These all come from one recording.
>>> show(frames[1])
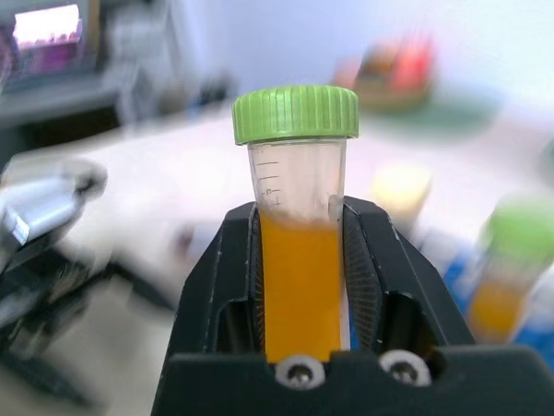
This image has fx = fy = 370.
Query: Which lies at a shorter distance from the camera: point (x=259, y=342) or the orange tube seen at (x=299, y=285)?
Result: point (x=259, y=342)
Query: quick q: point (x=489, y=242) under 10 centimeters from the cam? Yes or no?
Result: no
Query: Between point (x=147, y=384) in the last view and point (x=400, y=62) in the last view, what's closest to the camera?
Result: point (x=147, y=384) in the last view
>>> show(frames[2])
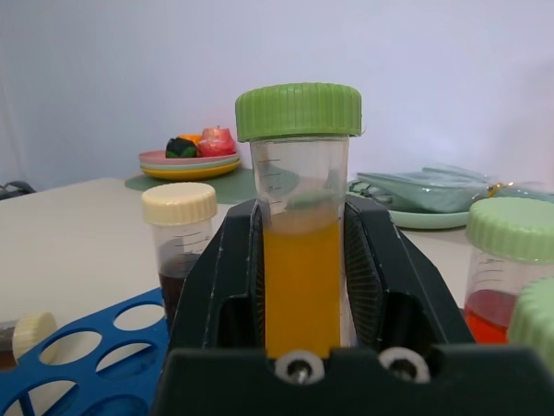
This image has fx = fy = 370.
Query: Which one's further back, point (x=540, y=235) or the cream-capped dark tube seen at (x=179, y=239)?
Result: the cream-capped dark tube seen at (x=179, y=239)
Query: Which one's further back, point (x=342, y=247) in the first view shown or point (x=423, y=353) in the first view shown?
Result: point (x=342, y=247) in the first view shown
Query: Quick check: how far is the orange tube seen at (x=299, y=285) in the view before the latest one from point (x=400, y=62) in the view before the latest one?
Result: 67.9 centimeters
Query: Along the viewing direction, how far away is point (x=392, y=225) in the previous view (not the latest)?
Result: 8.5 centimeters
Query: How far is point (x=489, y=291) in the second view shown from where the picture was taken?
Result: 13.9 centimeters
